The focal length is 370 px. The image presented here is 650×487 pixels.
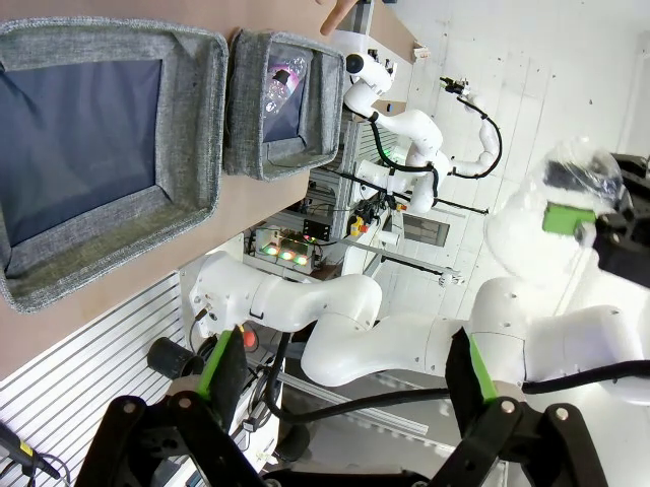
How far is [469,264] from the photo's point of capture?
334.5cm

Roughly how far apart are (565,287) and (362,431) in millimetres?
2335

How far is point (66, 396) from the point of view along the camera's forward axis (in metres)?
0.491

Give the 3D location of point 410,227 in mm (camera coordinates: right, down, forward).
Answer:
(622, -163, 2785)

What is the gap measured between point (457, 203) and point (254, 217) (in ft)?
9.224

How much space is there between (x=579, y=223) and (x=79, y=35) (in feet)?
1.426

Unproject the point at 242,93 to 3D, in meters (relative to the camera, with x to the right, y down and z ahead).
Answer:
(-0.120, -0.214, 0.468)

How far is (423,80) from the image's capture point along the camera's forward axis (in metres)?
2.860

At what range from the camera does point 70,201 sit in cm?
30.6

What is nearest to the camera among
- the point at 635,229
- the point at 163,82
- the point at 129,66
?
the point at 635,229

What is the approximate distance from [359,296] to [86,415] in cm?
60.0

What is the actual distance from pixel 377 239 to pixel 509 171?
1.449 m

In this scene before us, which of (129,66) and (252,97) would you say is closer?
(129,66)

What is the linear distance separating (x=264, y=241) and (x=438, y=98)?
6.147 ft

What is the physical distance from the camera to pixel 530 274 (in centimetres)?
25.4

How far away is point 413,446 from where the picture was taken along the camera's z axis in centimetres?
281.2

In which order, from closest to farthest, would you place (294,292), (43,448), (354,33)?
(43,448), (294,292), (354,33)

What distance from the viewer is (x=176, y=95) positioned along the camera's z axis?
0.387m

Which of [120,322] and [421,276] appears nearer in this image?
[120,322]

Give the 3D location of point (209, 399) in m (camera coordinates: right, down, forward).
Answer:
(-0.037, 0.047, 0.104)

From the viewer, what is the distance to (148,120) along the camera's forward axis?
372 mm

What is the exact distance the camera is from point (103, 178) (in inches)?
13.33

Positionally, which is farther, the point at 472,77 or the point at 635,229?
the point at 472,77
